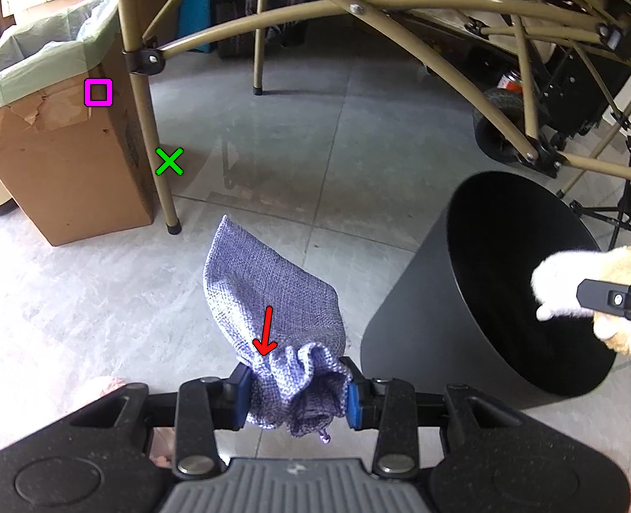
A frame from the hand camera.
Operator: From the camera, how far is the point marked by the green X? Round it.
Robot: In this image, the depth of the point marked by the green X is roughly 60 cm.
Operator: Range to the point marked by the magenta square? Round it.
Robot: The camera depth at the point marked by the magenta square is 30 cm.
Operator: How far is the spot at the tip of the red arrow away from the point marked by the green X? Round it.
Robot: The estimated distance from the point marked by the green X to the spot at the tip of the red arrow is 58 cm.
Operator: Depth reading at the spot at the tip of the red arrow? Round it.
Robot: Relative to the camera, the spot at the tip of the red arrow sits at a depth of 13 cm.
